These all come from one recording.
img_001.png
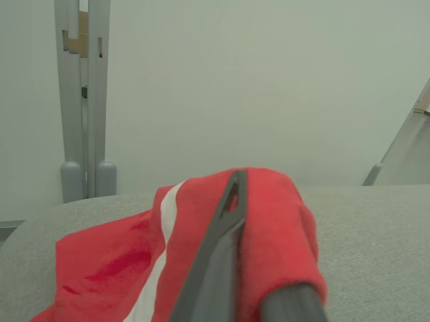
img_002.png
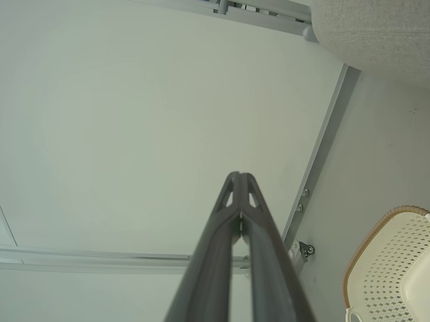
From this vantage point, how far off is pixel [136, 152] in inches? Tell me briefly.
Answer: Maybe 31.3 inches.
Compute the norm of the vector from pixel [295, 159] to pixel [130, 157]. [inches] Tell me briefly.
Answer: Straight line: 23.5 inches.
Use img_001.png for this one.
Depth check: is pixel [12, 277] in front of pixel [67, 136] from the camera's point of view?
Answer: Yes
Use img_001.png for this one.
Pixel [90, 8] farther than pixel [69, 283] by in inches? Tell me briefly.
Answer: 9.6 inches, approximately.
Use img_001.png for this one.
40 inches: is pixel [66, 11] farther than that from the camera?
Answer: No
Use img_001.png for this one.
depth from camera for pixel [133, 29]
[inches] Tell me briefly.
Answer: Looks like 18.6 inches.
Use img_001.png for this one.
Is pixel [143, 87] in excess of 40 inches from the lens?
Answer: No
